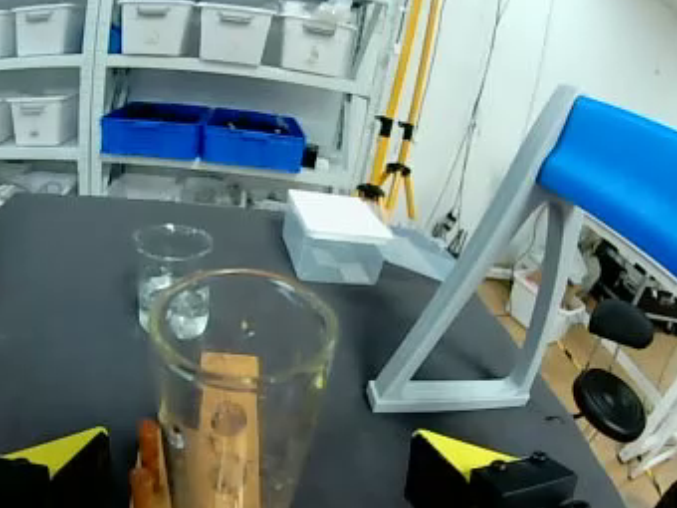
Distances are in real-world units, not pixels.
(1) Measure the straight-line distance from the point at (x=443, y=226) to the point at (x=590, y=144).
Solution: Close to 97.7 inches.
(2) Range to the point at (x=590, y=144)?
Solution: It's roughly 8.5 inches from the lens.
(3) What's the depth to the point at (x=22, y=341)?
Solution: The point at (x=22, y=341) sits about 10.8 inches away.
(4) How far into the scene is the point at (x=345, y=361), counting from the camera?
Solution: 14.4 inches, roughly.
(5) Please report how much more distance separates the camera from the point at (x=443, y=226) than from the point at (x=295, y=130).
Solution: It's 28.2 inches farther away.
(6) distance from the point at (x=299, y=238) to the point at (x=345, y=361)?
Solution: Around 6.6 inches.
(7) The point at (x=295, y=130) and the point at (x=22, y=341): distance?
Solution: Around 70.0 inches.
